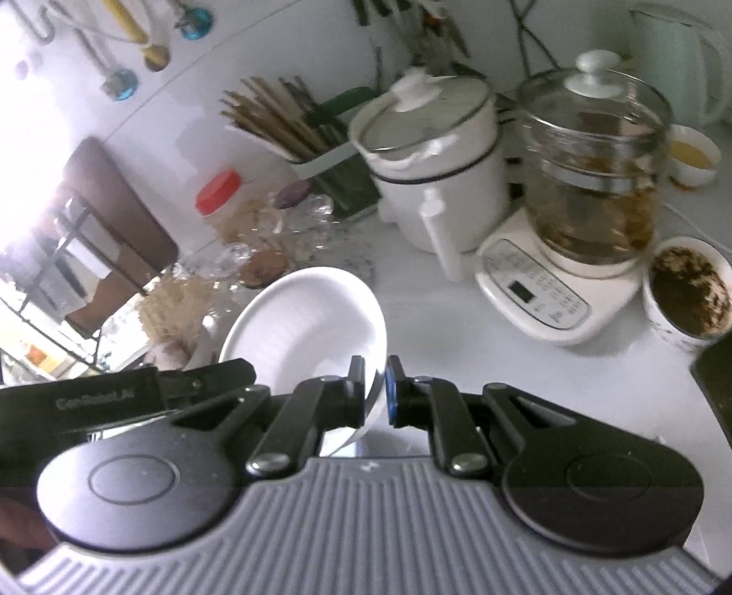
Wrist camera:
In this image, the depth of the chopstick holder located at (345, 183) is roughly 512 mm.
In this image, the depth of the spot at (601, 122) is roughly 191 mm.
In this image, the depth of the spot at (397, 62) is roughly 441 mm.
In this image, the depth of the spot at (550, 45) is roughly 491 mm.
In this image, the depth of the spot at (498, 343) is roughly 344 mm.
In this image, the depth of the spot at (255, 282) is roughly 349 mm.
